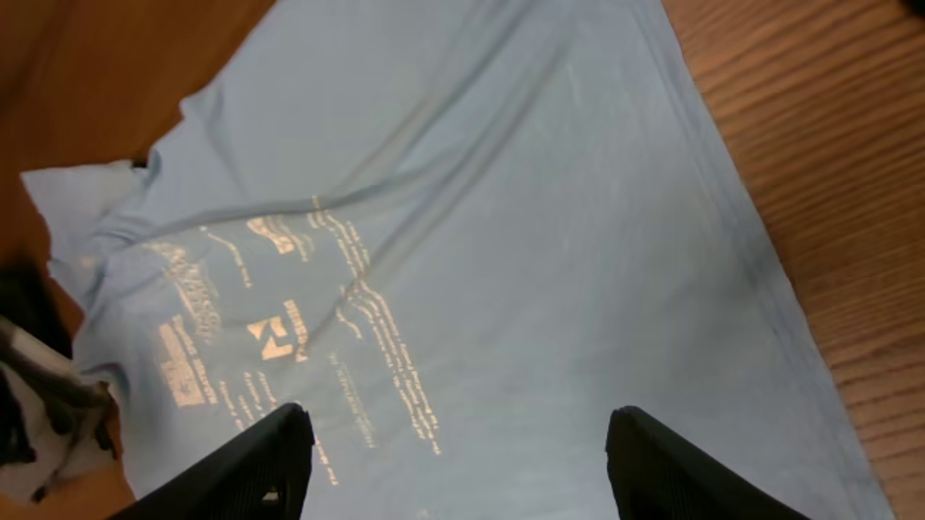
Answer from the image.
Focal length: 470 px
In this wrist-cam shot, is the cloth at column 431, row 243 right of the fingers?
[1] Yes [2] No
[2] No
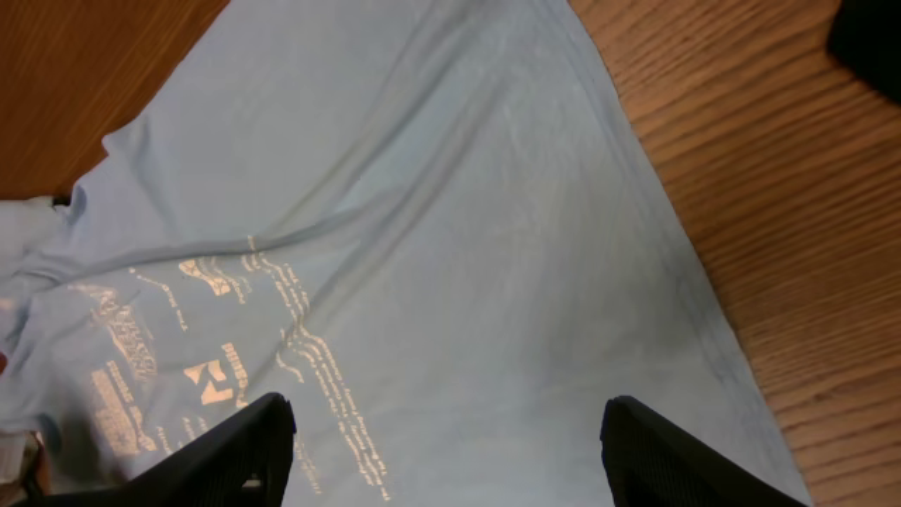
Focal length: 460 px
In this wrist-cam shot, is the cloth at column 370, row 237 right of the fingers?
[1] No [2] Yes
[1] No
